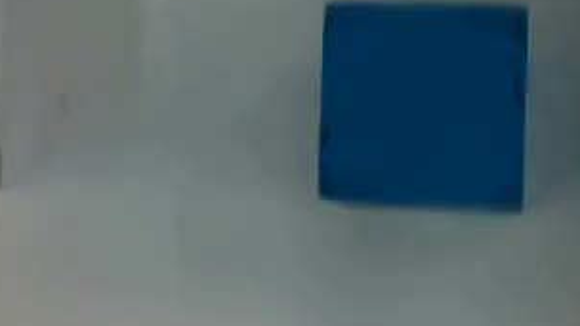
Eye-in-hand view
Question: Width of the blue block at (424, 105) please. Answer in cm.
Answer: About 4.9 cm.

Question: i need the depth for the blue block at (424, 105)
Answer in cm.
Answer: Roughly 27.8 cm from the viewpoint.

